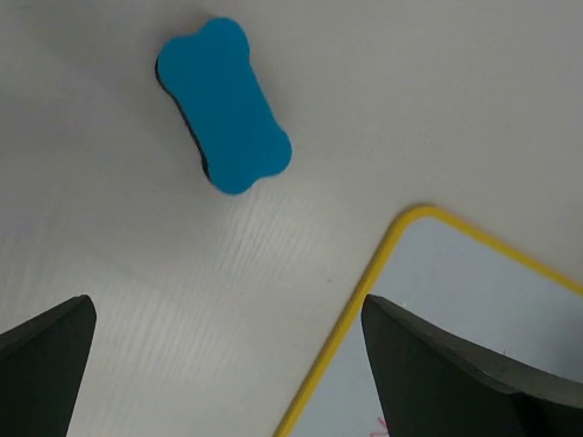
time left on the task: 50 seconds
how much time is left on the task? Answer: there are 50 seconds left on the task.
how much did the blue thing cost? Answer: can't tell from the photo
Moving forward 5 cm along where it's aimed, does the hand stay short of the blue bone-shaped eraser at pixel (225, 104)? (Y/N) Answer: Y
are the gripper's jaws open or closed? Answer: open
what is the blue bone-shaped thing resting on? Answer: it's resting on a plain pale grey surface.
